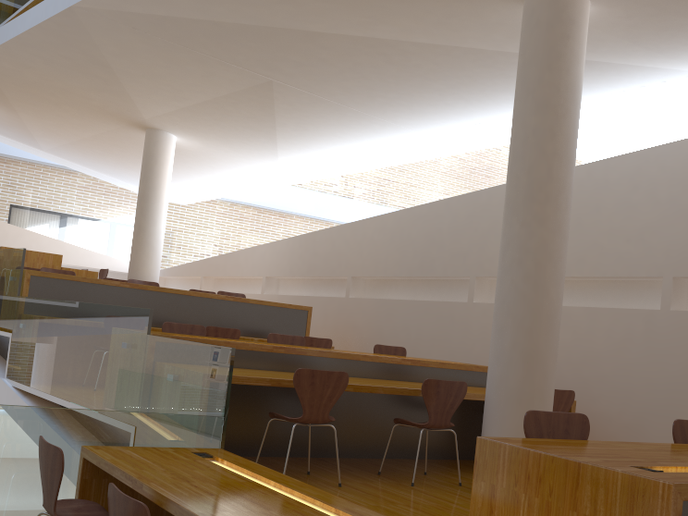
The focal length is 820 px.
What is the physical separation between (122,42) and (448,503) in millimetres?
5499

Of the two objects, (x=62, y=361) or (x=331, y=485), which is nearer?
(x=331, y=485)

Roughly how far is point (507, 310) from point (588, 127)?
118 inches

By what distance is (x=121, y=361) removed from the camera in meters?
5.54

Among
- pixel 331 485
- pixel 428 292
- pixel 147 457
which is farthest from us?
pixel 428 292

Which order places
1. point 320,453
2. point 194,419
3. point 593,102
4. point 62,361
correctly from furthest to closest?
point 593,102, point 62,361, point 320,453, point 194,419

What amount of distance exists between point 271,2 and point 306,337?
3.53 m

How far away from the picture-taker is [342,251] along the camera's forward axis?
33.9 ft

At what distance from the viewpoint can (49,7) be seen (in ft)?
25.4

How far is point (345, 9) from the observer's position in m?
6.29

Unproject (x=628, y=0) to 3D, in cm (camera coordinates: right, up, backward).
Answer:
(183, 166, -540)

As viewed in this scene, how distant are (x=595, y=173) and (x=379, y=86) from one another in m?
2.19

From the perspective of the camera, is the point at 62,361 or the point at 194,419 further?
the point at 62,361

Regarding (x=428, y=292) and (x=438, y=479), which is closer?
(x=438, y=479)

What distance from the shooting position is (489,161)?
8540mm

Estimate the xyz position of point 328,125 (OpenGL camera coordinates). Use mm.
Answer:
(-178, 1525, -9494)

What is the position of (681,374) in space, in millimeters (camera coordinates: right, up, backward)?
(2555, -887, -6270)

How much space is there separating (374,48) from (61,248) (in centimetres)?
939

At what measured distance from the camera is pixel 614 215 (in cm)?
701

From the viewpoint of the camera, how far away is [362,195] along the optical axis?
34.0 ft

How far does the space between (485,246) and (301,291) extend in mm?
3857

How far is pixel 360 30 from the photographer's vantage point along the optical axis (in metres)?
6.72

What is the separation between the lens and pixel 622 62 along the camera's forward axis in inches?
258
